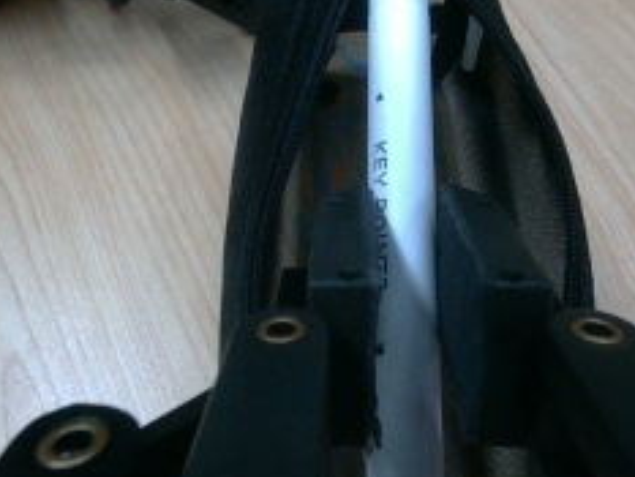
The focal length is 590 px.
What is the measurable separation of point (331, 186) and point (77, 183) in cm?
8.7

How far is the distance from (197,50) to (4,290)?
112 mm

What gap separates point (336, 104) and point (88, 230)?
9.6cm

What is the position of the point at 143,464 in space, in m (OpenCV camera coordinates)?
(-0.018, 0.024, 0.064)

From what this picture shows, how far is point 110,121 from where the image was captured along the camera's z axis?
0.22m

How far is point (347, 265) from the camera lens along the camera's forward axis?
80 mm

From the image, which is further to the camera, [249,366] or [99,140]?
[99,140]

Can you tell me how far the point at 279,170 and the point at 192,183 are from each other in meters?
0.08

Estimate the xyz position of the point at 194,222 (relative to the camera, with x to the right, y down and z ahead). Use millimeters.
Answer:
(-40, -6, 199)

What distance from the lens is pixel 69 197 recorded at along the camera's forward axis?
205 mm

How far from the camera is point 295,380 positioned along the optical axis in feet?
0.21

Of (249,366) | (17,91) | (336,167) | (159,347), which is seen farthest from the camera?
(17,91)

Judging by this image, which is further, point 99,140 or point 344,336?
point 99,140

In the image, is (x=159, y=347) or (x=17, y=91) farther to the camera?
(x=17, y=91)

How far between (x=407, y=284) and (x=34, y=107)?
0.597ft

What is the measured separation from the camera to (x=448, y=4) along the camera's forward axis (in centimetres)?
16.8

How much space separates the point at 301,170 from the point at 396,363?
0.391 ft

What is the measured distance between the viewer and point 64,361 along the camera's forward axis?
7.09 inches

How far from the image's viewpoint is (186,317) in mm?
185

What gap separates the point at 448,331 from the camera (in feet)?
0.30

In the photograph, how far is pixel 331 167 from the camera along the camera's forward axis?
0.668 ft

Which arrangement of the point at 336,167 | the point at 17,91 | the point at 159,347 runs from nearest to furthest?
the point at 159,347 < the point at 336,167 < the point at 17,91

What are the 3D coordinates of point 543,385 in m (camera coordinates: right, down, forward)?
(0.029, 0.019, 0.075)
